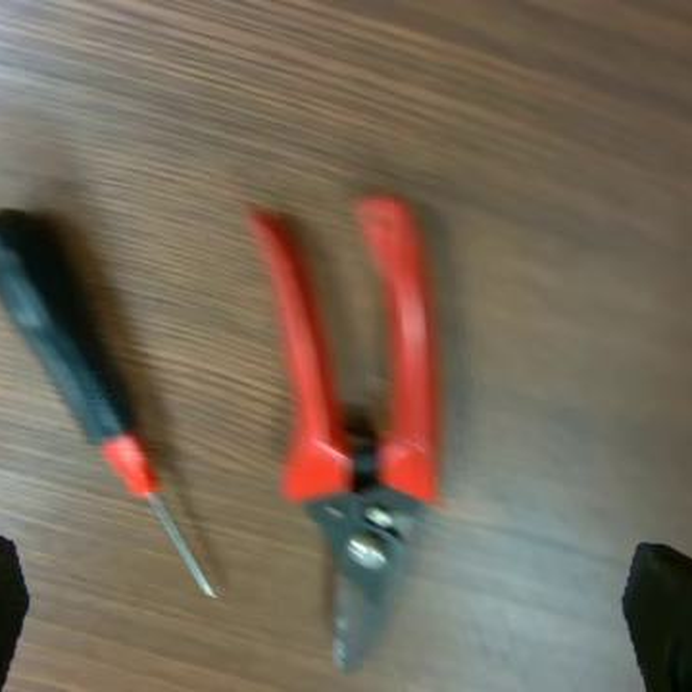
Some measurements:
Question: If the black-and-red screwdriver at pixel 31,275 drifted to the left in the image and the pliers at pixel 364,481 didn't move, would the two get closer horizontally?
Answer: no

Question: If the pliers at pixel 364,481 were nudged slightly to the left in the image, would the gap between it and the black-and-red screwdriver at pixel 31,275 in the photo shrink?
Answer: yes

